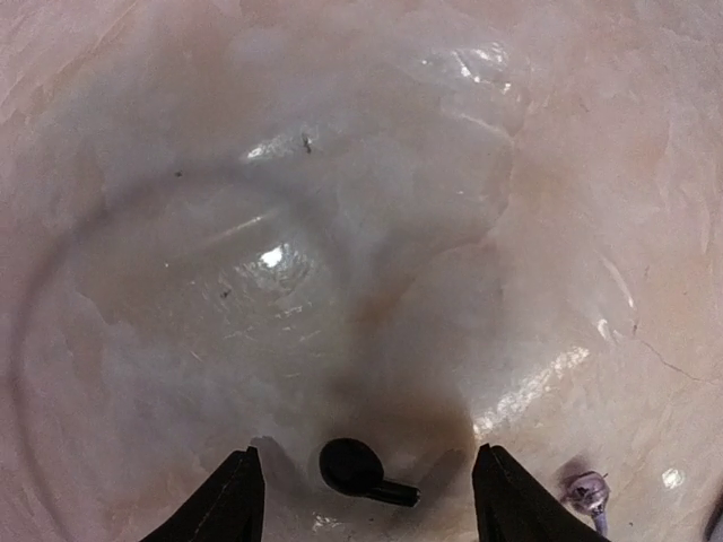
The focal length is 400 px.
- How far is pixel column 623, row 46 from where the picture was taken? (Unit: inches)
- Maybe 4.3 in.
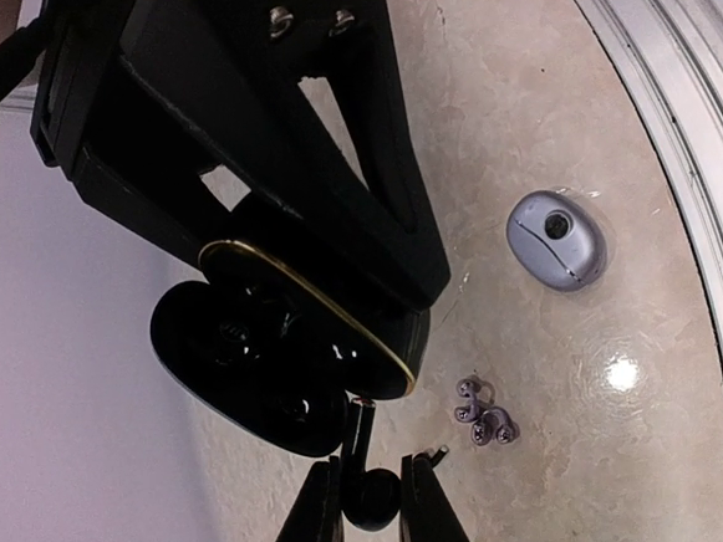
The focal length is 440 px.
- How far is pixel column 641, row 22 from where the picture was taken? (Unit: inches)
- Maybe 7.8 in.
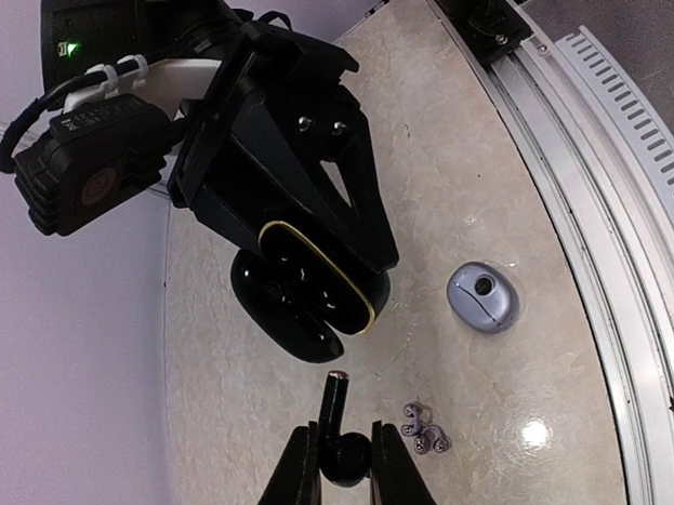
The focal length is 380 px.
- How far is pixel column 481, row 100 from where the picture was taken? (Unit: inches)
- Maybe 13.6 in.
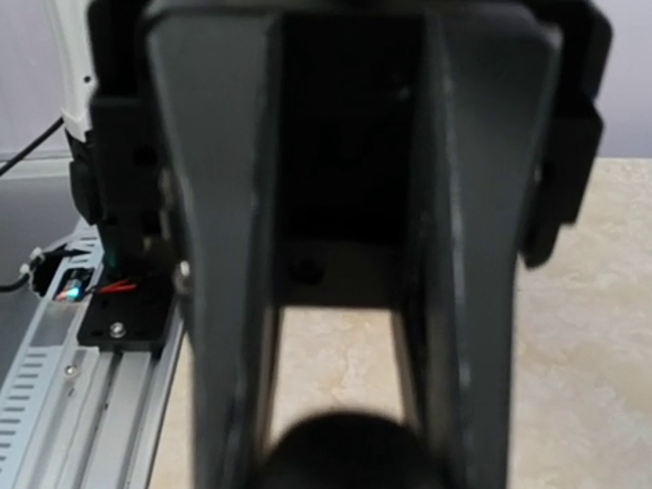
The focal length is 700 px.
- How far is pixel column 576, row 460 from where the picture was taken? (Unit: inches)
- Maybe 16.7 in.
